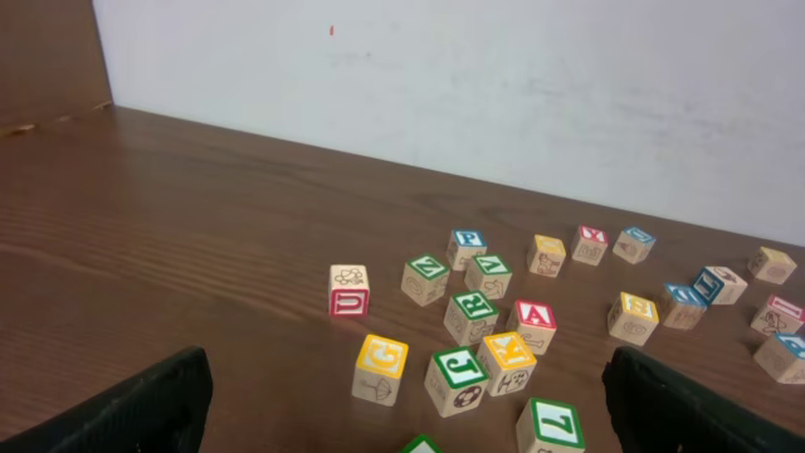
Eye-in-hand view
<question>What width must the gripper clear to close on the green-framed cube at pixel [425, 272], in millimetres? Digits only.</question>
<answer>39</answer>
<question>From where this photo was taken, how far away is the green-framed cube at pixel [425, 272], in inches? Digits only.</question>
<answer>13.8</answer>
